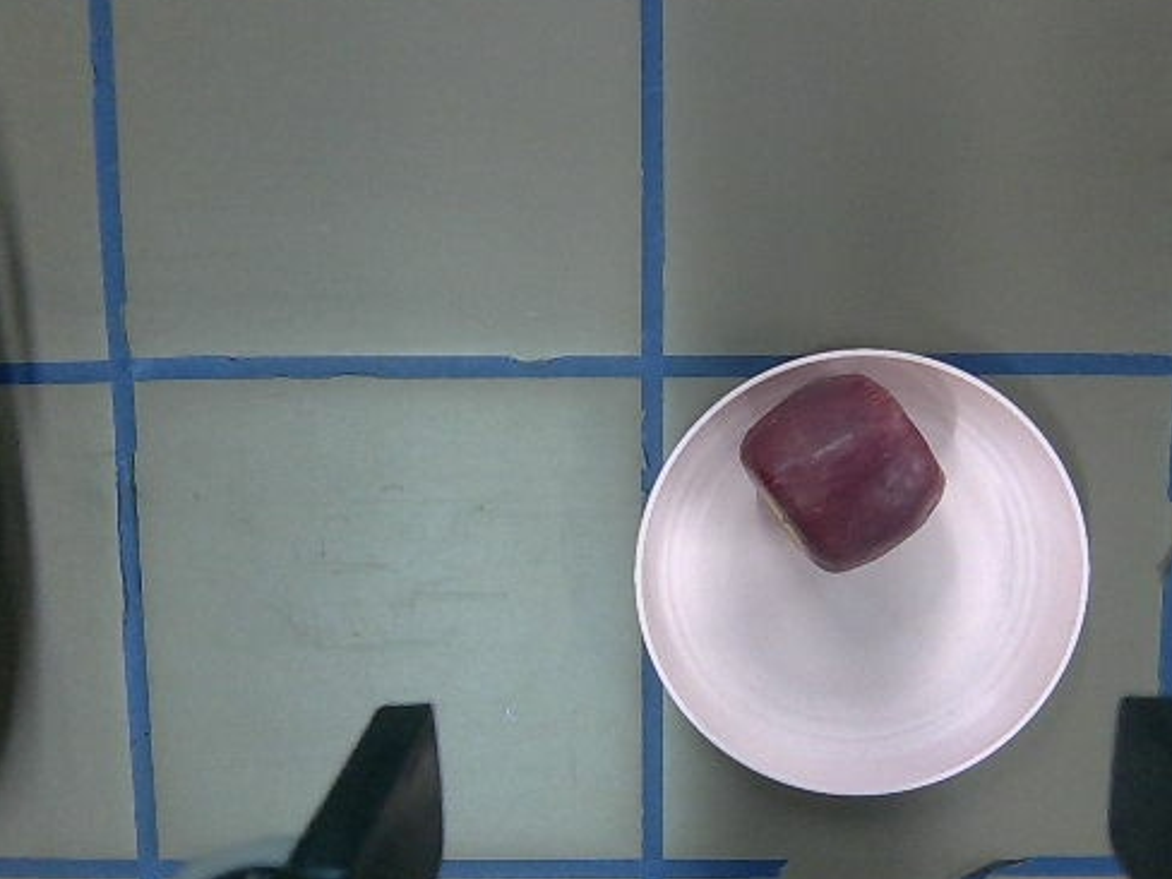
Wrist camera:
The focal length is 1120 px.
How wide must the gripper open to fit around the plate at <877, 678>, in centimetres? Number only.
19.6

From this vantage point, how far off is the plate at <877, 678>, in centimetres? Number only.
51.6

